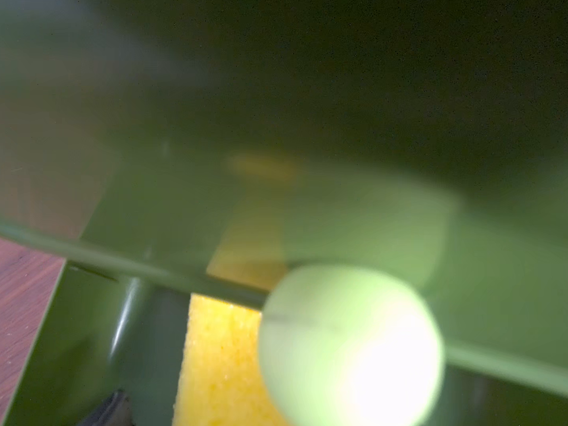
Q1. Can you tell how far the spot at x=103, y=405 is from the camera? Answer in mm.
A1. 69 mm.

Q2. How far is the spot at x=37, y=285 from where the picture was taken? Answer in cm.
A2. 20 cm.

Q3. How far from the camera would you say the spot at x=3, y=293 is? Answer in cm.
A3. 20 cm.

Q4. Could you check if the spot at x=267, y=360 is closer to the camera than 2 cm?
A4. No.

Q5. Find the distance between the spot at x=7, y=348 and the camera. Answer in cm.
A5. 18 cm.

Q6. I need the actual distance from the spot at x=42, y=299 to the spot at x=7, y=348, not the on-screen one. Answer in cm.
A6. 4 cm.

